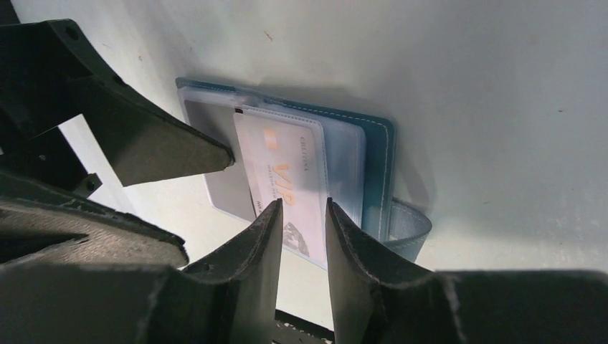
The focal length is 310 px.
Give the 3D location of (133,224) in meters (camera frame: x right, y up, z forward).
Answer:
(-0.066, -0.020, 0.117)

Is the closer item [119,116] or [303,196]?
[303,196]

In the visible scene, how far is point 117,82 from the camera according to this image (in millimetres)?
180

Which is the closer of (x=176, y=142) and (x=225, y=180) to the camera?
(x=176, y=142)

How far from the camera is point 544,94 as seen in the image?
91 mm

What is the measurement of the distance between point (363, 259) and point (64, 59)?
7.51 inches

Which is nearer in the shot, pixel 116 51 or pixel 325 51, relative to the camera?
pixel 325 51

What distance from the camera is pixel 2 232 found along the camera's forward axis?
0.112m

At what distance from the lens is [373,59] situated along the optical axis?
0.120 metres

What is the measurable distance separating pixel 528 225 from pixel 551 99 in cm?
4.6

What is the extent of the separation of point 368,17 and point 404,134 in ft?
0.154

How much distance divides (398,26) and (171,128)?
137mm

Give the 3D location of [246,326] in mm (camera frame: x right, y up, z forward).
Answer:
(-12, -30, 61)

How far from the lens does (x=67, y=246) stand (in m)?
0.115

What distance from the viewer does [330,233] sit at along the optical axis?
0.120 m

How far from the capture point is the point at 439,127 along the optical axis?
115 mm

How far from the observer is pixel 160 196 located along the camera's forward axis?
36.4 centimetres
